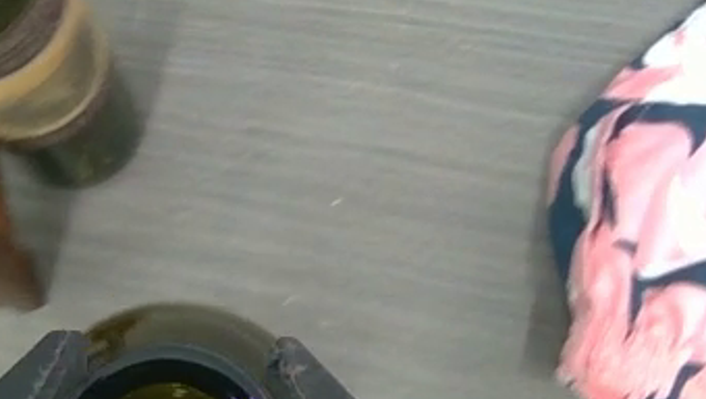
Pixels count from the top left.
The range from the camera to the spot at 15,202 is 47.2 cm.
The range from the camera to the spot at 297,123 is 48.6 cm.
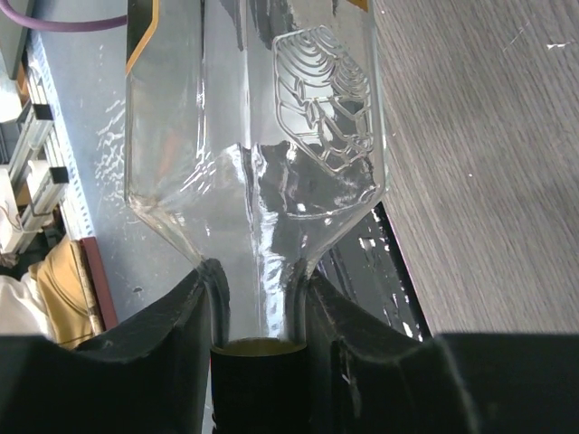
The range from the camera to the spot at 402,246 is 26.3 cm.
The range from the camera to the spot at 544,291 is 21.4 cm.
